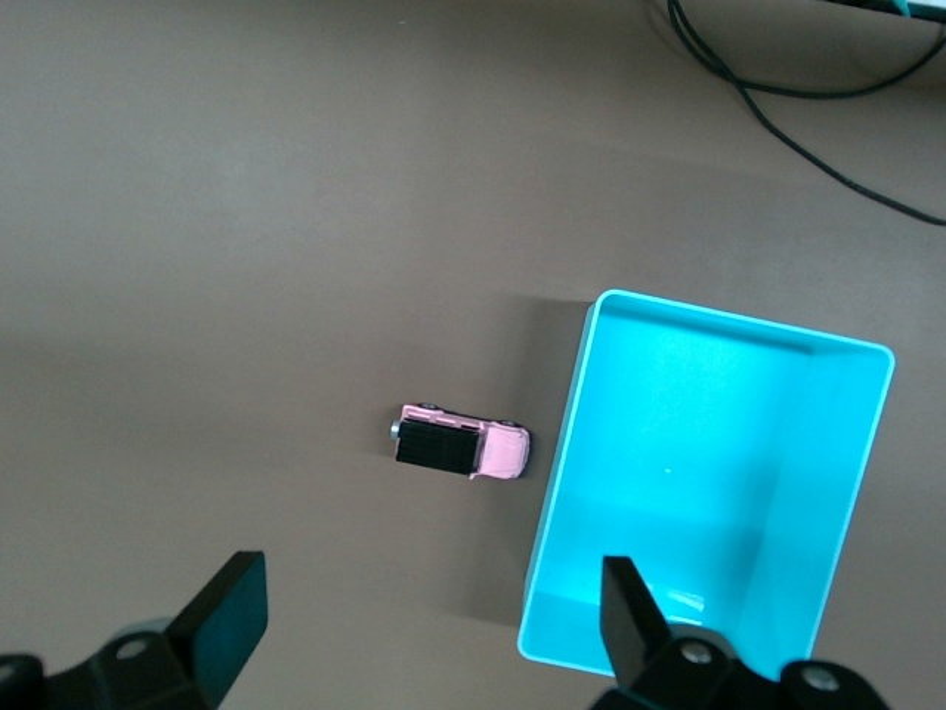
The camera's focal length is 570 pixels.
Would lifting the turquoise bin located at (717, 429) straight up in the picture leave it on the left side of the image?
[a] no
[b] yes
Answer: [a] no
Is the strip of image to the left of the turquoise bin located at (717, 429) wider than the strip to its right?
[a] no
[b] yes
Answer: [b] yes
